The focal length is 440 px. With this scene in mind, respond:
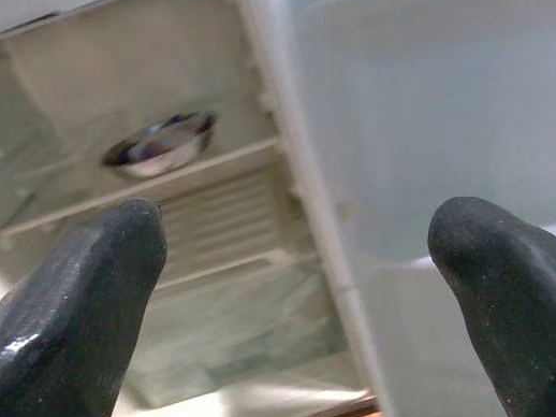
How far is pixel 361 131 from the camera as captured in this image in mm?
329

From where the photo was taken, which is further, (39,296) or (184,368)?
(184,368)

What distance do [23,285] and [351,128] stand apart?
0.281 metres

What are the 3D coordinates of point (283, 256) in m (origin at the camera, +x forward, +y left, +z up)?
(0.629, -0.008, -0.069)

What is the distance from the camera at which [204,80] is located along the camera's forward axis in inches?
30.58

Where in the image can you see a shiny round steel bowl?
(159, 144)

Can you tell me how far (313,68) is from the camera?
27.9 cm

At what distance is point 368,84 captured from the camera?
0.308m

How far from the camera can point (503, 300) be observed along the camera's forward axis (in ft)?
0.253

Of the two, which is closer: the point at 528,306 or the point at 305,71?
the point at 528,306

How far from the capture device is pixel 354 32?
27.5 centimetres

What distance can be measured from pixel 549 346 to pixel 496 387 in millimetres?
22

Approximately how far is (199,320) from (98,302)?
646 mm

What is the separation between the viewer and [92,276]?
0.067 metres

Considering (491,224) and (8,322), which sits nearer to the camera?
(8,322)

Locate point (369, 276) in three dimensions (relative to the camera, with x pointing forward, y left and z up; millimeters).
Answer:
(373, -78, -58)

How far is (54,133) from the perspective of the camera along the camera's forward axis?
75.9cm

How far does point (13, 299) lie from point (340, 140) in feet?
0.906
